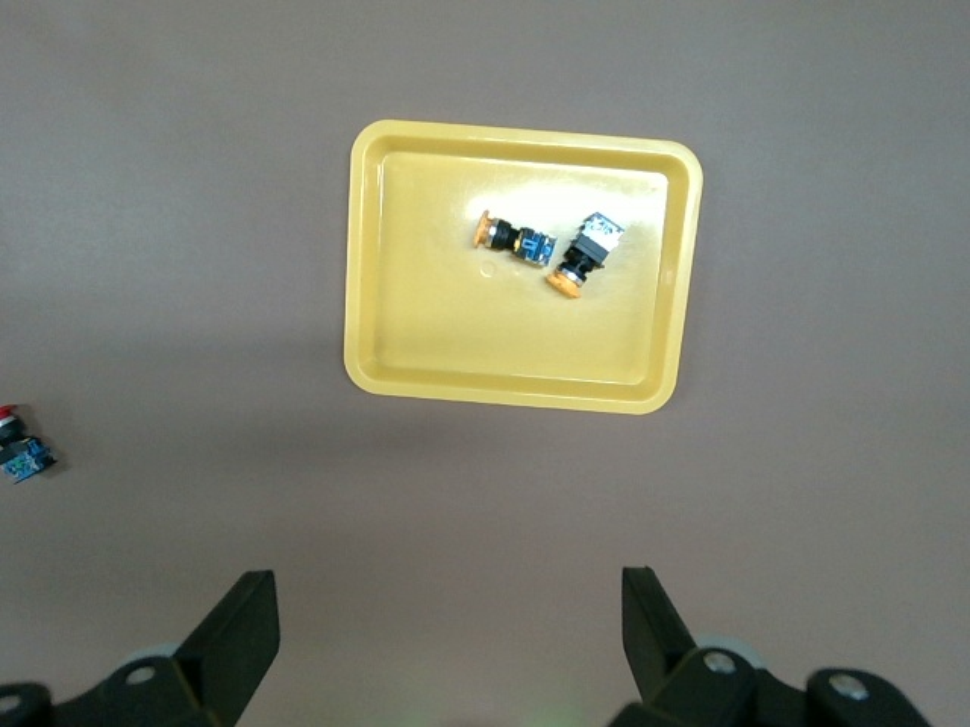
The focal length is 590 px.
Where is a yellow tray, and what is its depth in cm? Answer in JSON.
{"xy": [456, 349], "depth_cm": 60.9}
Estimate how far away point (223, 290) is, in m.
0.603
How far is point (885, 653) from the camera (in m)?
0.655
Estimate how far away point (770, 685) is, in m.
0.103
